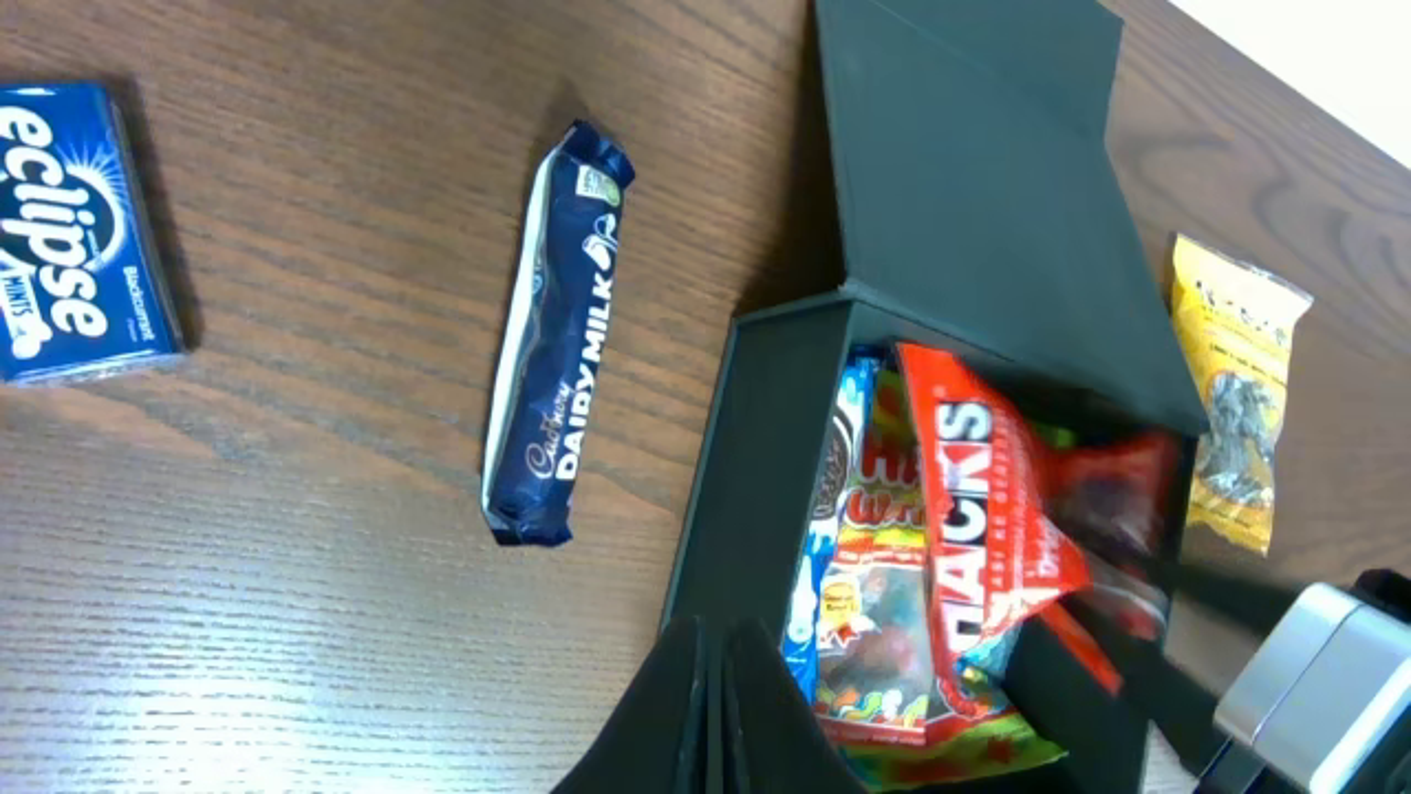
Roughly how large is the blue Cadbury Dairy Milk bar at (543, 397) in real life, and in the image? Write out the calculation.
True size ≈ 14.7 cm
Edge pixels: (517, 544), (591, 129)
Size in the image = √((591 - 517)² + (544 - 129)²) = 422 px
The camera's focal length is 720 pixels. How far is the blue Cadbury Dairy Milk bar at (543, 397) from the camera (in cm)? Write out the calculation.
Distance = focal length · true size / size in the image = 720 · 14.7 / 422 = 25.1 cm
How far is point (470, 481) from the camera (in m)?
0.258
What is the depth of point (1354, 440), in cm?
52.7
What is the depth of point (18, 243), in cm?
18.6
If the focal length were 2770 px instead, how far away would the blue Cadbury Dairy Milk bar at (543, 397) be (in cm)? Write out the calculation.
Distance = focal length · true size / size in the image = 2770 · 14.7 / 422 = 96.5 cm
